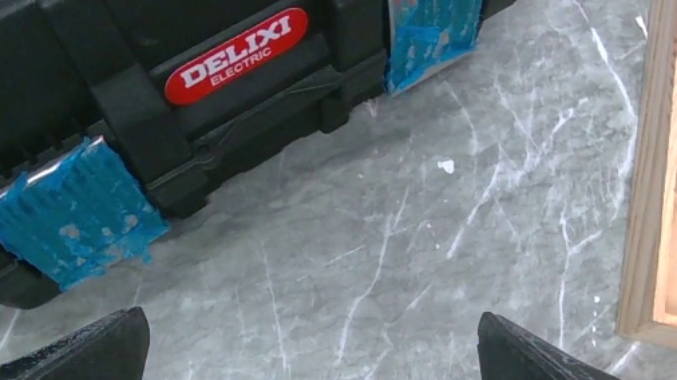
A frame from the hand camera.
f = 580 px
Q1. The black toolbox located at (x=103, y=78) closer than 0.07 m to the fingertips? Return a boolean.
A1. False

